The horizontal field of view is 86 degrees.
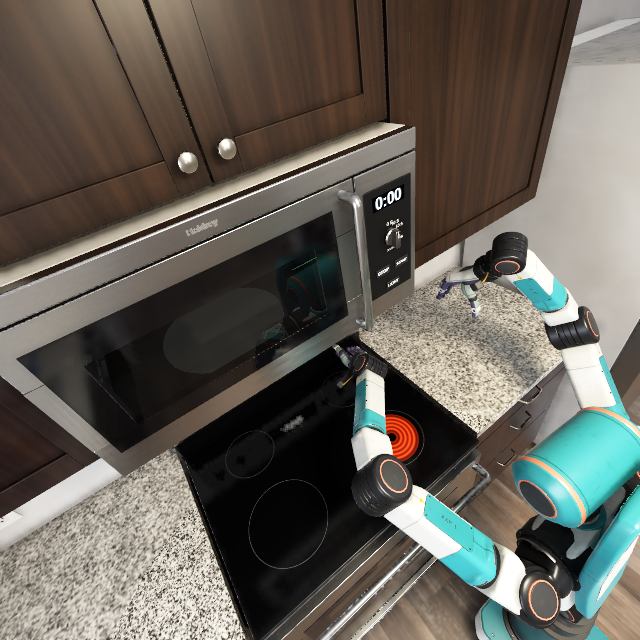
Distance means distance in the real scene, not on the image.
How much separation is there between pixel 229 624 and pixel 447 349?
1.042 meters

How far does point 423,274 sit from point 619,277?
67.9 cm

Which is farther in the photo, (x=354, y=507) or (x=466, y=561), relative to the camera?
(x=354, y=507)

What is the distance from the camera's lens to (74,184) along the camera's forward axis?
466mm

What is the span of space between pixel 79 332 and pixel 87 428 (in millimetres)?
179

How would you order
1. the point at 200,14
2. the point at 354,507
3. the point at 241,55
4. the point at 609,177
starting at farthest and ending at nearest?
1. the point at 609,177
2. the point at 354,507
3. the point at 241,55
4. the point at 200,14

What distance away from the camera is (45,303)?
17.17 inches

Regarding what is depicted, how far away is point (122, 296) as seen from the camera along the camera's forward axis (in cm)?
48.5

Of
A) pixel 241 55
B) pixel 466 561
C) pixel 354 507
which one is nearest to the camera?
pixel 241 55

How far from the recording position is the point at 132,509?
3.421 ft

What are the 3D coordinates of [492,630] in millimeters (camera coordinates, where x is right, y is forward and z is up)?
(607, 1204, -1092)

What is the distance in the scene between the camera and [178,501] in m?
1.036

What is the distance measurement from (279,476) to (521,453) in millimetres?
1474

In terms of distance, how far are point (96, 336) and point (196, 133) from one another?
0.332 meters

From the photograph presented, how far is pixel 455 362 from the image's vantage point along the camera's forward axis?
1.243m

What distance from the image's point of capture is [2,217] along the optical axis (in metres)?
0.435

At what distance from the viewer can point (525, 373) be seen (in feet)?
3.799

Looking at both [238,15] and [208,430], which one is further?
[208,430]

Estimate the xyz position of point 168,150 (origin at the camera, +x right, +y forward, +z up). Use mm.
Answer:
(-222, 502, 249)

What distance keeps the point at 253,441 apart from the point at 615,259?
1.321 m

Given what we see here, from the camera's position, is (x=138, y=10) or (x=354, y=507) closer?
(x=138, y=10)

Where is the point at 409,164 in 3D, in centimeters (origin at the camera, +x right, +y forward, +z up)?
(17.5, 67.1, 30.5)

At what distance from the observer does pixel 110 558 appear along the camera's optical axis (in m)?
0.949
